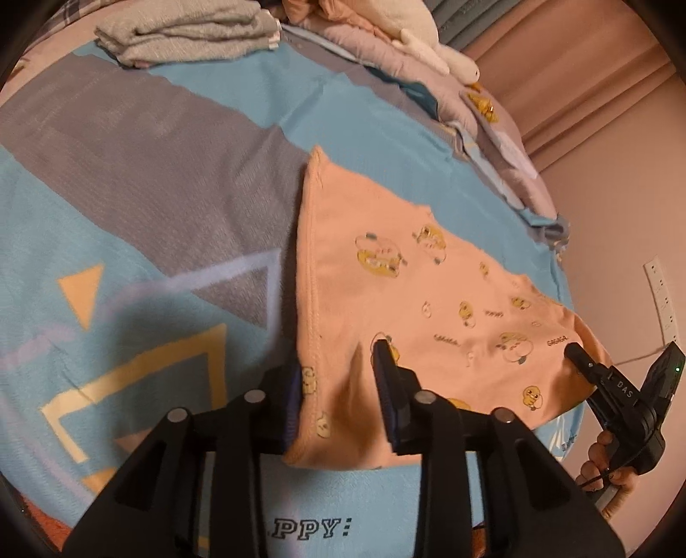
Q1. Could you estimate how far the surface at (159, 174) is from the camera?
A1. 13.3 cm.

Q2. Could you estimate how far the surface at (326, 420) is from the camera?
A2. 10.8 cm.

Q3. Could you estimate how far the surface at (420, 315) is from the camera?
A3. 19.4 cm.

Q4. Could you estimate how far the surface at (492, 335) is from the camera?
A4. 22.2 cm.

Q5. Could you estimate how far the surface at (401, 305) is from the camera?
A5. 18.5 cm.

